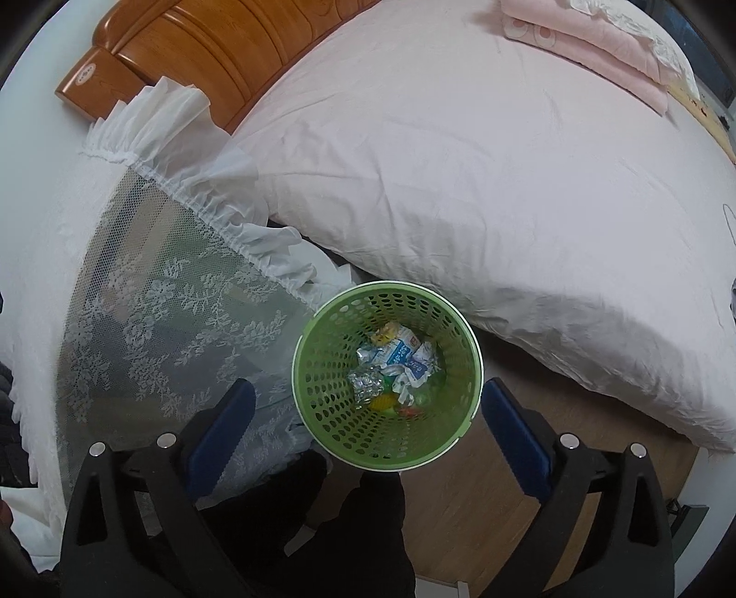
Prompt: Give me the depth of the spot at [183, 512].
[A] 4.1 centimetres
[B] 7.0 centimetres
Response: [A] 4.1 centimetres

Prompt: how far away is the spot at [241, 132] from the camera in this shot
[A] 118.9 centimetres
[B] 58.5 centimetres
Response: [B] 58.5 centimetres

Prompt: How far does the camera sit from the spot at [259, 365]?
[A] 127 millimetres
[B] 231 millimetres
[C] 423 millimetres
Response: [C] 423 millimetres

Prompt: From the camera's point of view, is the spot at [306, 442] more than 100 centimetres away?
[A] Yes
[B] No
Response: [B] No

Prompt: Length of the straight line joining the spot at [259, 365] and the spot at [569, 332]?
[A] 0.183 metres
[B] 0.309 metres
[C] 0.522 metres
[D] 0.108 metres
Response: [C] 0.522 metres

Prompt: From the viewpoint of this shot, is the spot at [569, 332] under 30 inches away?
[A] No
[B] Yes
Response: [B] Yes

